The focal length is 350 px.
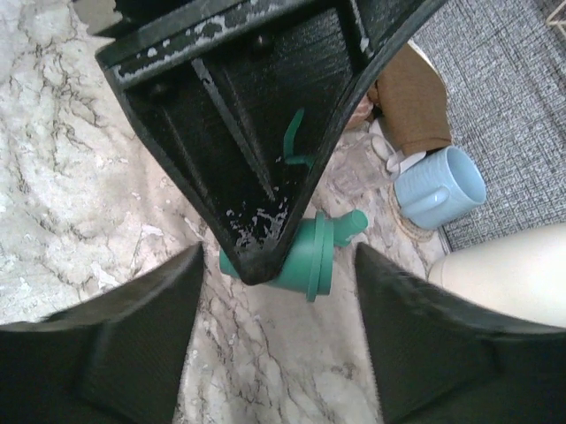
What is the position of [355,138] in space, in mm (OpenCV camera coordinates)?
(106, -113, 518)

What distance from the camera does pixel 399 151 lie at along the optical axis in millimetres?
486

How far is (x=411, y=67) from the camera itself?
495 millimetres

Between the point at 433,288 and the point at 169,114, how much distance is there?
90 millimetres

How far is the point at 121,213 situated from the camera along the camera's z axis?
28.1cm

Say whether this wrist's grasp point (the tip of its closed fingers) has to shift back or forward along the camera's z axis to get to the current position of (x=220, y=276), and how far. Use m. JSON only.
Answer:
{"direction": "forward", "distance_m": 0.161}

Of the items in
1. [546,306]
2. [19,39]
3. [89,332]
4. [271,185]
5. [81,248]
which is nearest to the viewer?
[89,332]

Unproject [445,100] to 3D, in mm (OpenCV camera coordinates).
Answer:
(254, -180, 546)

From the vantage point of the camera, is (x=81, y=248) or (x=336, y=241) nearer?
(x=81, y=248)

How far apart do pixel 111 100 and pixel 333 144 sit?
28.9 centimetres

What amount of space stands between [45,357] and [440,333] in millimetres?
67

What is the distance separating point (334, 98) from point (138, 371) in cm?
8.6

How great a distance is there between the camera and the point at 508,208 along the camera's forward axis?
1.762 feet

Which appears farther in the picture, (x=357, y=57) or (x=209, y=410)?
(x=209, y=410)

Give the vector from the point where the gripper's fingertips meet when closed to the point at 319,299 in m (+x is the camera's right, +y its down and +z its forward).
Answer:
(0.042, 0.071, 0.215)

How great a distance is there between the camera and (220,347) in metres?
0.28

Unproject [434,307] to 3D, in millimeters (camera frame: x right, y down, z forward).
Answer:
(35, 22, 81)

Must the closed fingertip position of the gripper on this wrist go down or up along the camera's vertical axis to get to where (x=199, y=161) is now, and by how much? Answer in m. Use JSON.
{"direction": "up", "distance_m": 0.034}

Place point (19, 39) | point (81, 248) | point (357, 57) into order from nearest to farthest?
point (357, 57), point (81, 248), point (19, 39)

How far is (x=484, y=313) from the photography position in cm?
7.8

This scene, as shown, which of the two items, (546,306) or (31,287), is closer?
(31,287)

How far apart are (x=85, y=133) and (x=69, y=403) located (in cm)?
28.0

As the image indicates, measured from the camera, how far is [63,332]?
0.207ft

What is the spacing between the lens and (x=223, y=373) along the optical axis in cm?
27.9

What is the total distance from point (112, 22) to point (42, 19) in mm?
315

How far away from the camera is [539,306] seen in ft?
1.21

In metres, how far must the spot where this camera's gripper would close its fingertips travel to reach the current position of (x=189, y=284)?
0.04
